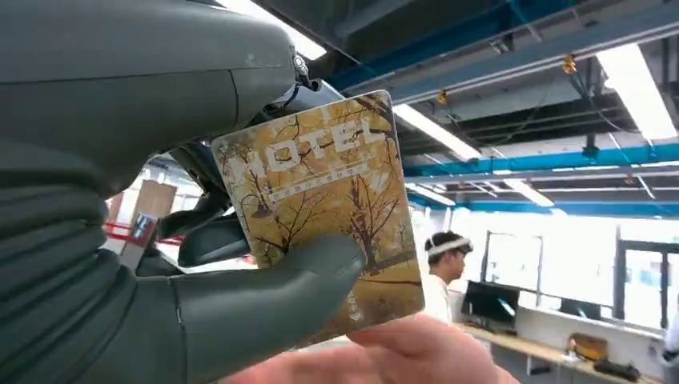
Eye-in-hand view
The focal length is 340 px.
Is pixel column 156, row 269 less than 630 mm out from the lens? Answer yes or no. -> No.
